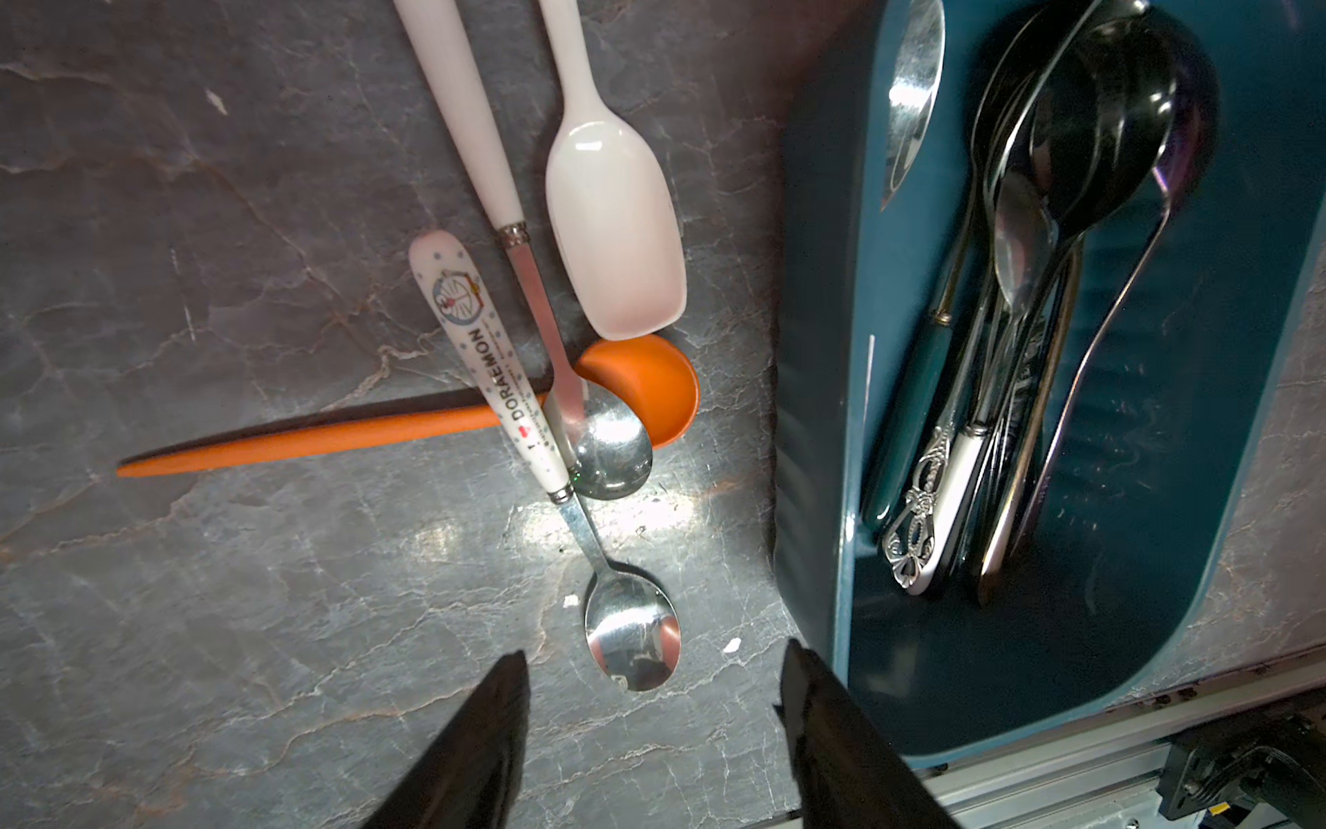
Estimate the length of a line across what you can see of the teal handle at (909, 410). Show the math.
Actual span: about 8.5 cm
Opposite edges: (868, 530), (940, 325)
Span in the image = sqrt((940 - 868)^2 + (530 - 325)^2) = 217 px
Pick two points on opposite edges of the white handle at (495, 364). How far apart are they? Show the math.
Actual span: about 8.2 cm
Opposite edges: (424, 235), (564, 488)
Span in the image = sqrt((564 - 424)^2 + (488 - 235)^2) = 289 px
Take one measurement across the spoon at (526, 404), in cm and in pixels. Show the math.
Actual span: about 17.4 cm
Opposite edges: (445, 231), (658, 685)
Span in the image = sqrt((658 - 445)^2 + (685 - 231)^2) = 501 px
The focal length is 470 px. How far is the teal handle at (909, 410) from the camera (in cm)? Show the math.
Distance = focal length * actual span / span in the image = 470 * 8.5 / 217 = 18.4 cm
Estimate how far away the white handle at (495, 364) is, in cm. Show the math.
Distance = focal length * actual span / span in the image = 470 * 8.2 / 289 = 13.3 cm
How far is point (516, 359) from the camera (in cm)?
14.2
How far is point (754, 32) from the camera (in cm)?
15.2
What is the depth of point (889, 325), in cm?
19.0
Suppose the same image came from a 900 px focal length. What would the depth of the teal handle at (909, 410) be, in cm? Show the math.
Distance = focal length * actual span / span in the image = 900 * 8.5 / 217 = 35.3 cm
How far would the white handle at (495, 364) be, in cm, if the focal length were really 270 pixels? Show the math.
Distance = focal length * actual span / span in the image = 270 * 8.2 / 289 = 7.7 cm
